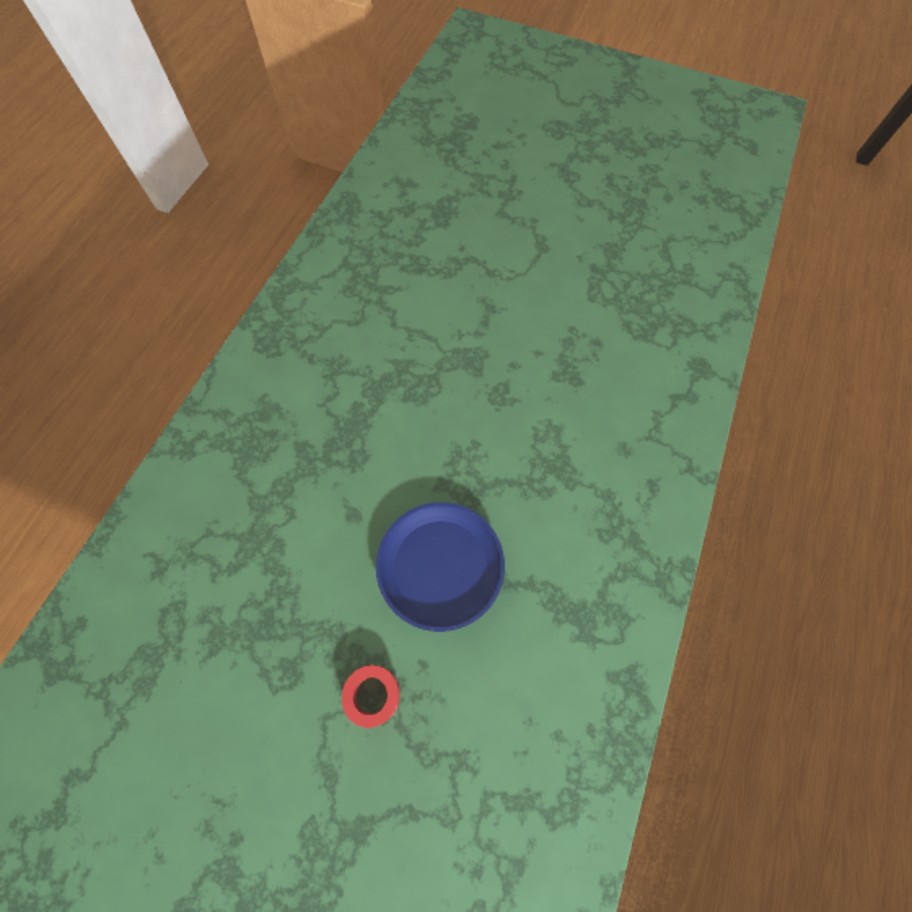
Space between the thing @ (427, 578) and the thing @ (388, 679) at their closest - 0.046 m
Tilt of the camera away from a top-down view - 22 degrees
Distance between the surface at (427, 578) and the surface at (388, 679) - 0.102 m
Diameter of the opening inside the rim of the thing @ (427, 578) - 0.123 m
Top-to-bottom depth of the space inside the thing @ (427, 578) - 0.013 m
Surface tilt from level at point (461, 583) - 0 degrees
